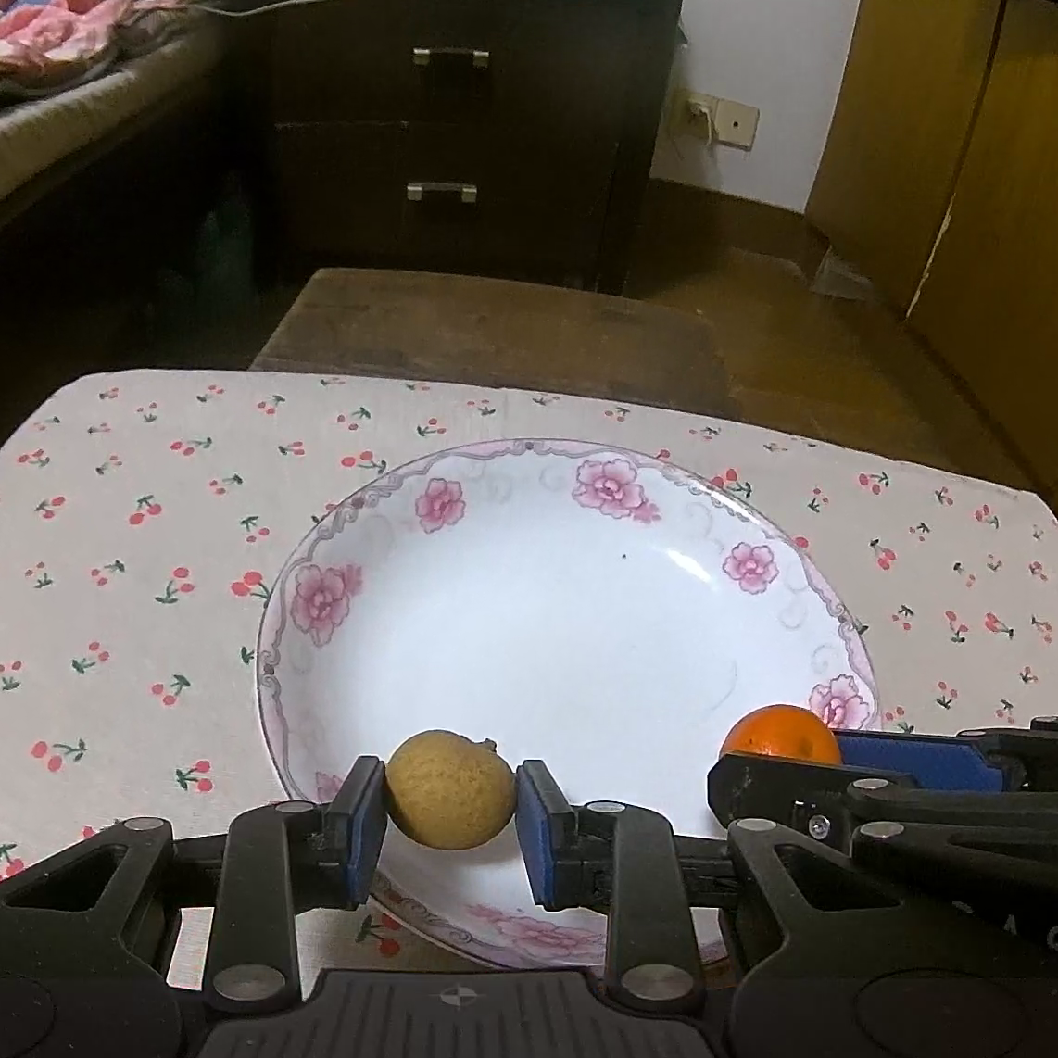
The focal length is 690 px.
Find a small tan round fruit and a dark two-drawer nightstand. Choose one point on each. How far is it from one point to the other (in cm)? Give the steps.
Small tan round fruit: at (449, 789), depth ≈ 14.3 cm
Dark two-drawer nightstand: at (449, 131), depth ≈ 74.8 cm
Offset across the image ≈ 67.8 cm
Depth offset = 74.8 - 14.3 = 60.5 cm
Distance = sqrt(offset across the image^2 + depth offset^2) = sqrt(67.8^2 + 60.5^2) = 90.9 cm
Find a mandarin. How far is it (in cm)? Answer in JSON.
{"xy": [783, 728], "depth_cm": 16.1}
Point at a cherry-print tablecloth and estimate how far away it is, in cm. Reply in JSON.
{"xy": [44, 593], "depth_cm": 23.4}
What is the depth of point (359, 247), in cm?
88.7
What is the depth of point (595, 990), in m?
0.062
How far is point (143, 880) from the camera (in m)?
0.079
